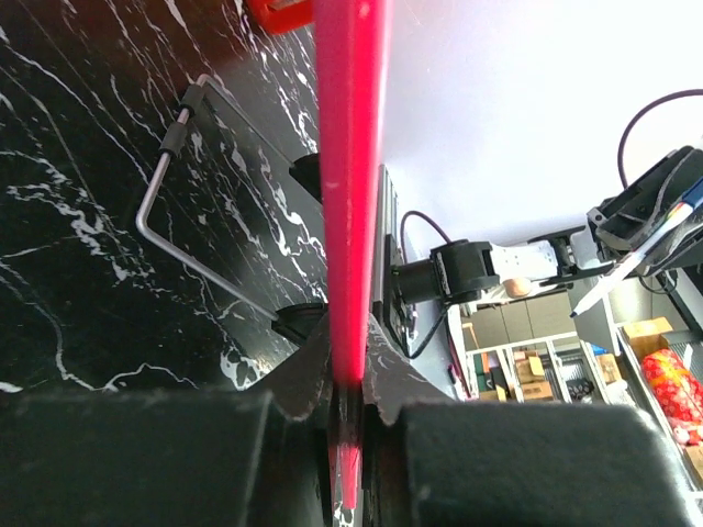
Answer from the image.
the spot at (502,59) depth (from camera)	71.4 centimeters
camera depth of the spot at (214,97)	31.3 centimeters
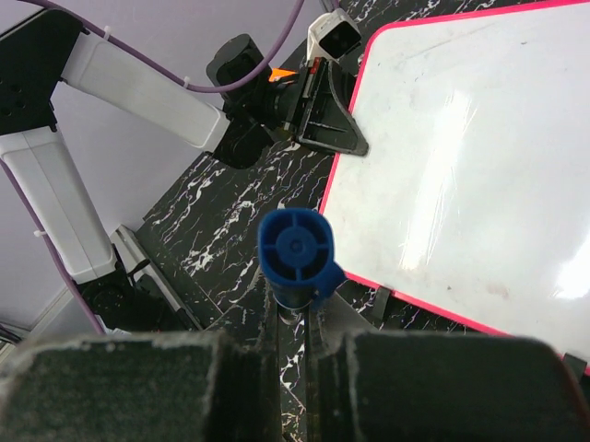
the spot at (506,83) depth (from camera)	28.5 centimeters
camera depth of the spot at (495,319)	28.9 centimeters
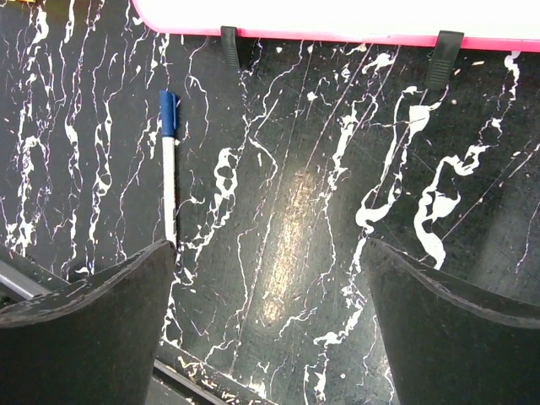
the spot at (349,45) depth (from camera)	24.1 centimeters
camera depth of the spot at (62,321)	7.2 centimeters
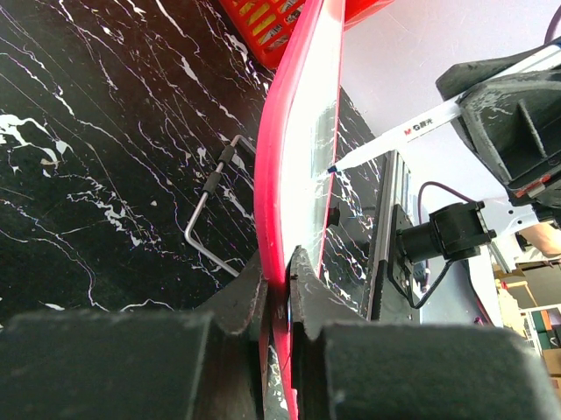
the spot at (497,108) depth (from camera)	16.6 centimeters
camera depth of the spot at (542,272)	303.9 centimeters
